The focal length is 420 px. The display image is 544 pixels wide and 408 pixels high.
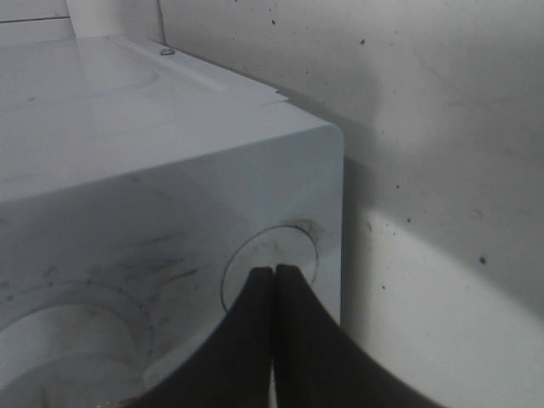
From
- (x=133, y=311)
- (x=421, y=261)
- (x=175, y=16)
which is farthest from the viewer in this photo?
(x=175, y=16)

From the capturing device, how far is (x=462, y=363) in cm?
13.5

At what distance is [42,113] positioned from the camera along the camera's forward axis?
5.72 inches

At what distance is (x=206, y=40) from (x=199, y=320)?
0.622ft

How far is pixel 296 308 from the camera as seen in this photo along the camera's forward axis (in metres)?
0.091

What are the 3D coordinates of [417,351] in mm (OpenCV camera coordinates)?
(52, 59, 153)

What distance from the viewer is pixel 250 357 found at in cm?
7.4

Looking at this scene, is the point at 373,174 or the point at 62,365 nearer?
the point at 62,365

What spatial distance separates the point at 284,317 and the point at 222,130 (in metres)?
0.060

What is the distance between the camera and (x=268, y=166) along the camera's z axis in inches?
4.83

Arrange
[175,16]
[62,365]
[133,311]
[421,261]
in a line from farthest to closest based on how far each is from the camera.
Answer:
[175,16], [421,261], [133,311], [62,365]

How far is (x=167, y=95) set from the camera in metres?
0.166

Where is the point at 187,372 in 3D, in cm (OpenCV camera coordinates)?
(-1.4, 3.0, 6.9)

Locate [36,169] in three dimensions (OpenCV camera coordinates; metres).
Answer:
(-0.057, -0.004, 0.103)

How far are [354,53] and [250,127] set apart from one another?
4.8 cm

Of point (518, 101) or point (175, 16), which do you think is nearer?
point (518, 101)

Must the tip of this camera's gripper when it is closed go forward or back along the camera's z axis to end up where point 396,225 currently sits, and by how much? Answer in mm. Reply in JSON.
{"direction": "forward", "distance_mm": 28}

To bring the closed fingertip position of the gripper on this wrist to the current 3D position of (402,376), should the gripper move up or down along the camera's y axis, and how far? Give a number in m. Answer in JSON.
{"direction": "down", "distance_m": 0.041}

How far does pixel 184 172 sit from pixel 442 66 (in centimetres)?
7.5

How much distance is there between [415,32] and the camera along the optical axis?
122 mm

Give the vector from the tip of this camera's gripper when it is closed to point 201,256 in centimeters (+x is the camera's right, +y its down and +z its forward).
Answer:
(-2.0, -1.2, 0.0)

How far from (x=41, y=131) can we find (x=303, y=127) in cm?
7.9

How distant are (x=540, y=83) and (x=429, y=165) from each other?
0.128 feet

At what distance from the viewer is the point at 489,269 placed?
0.387 ft

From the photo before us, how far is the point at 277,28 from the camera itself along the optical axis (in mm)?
188

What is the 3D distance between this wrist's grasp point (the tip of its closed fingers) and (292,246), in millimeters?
22

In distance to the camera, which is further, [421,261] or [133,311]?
[421,261]
